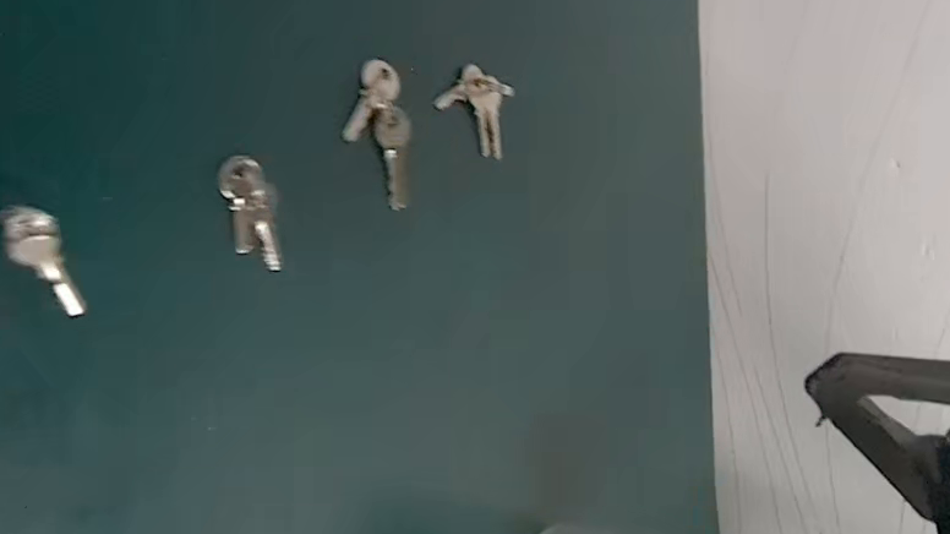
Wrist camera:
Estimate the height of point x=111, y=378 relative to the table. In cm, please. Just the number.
0.0
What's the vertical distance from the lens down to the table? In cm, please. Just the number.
22.6
